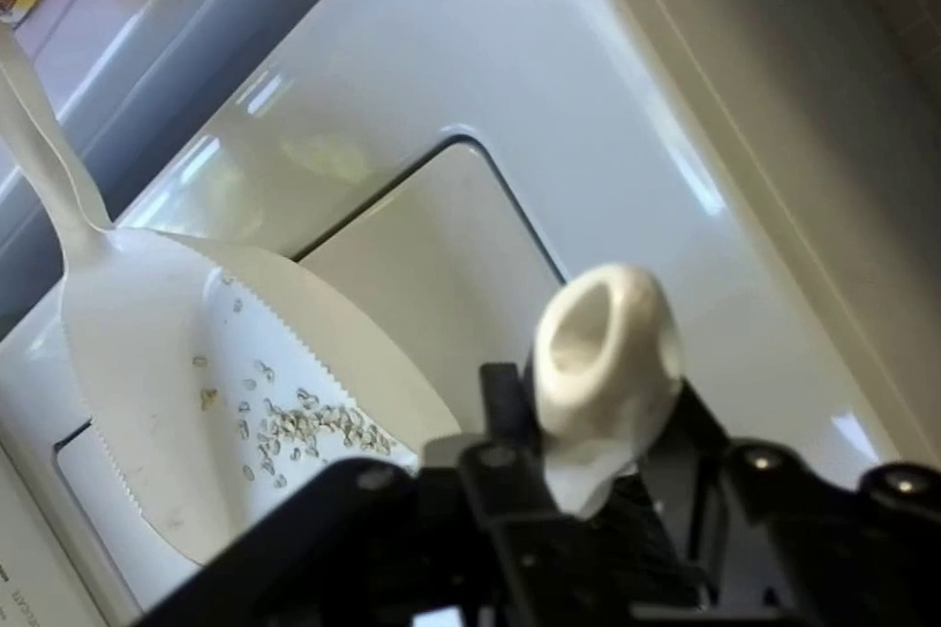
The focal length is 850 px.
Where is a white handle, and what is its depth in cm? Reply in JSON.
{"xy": [609, 371], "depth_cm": 14.6}
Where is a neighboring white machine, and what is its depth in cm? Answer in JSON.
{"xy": [573, 92], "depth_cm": 33.5}
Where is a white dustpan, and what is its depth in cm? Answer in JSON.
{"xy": [225, 415], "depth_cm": 50.3}
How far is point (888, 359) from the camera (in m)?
0.363
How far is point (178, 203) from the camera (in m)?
0.478
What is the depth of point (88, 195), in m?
0.420
